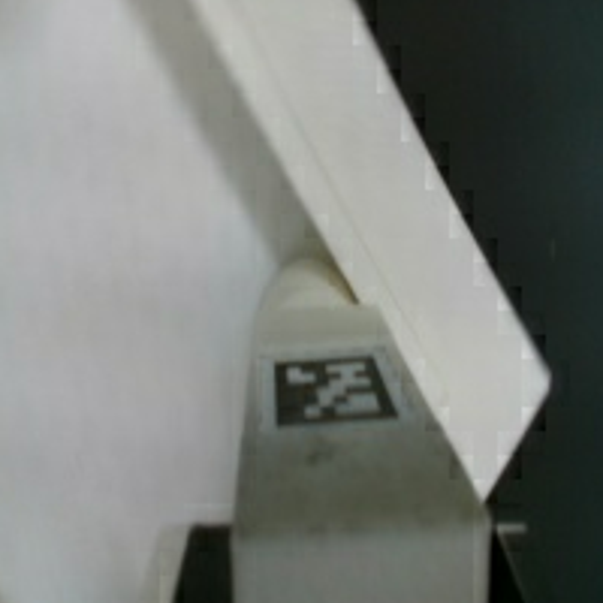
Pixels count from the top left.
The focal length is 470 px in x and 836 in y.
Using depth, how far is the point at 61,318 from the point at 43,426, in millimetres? 21 millimetres
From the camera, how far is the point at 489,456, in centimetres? 12.7 centimetres
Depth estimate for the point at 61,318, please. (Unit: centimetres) 14.5 centimetres
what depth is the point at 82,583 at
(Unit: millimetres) 156 millimetres
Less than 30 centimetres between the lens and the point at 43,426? yes
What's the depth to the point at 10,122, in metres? 0.138 metres
